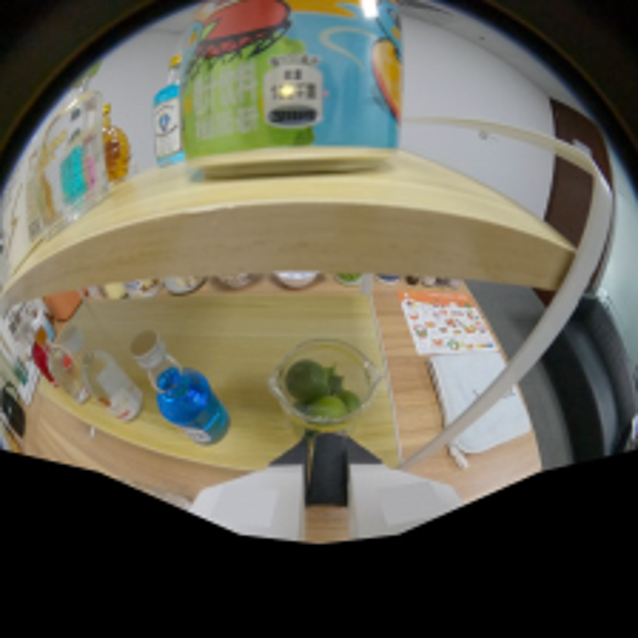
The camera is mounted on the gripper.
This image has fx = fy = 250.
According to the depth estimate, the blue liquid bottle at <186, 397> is 5 in from the camera.
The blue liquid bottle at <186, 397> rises 4 in from the shelf.
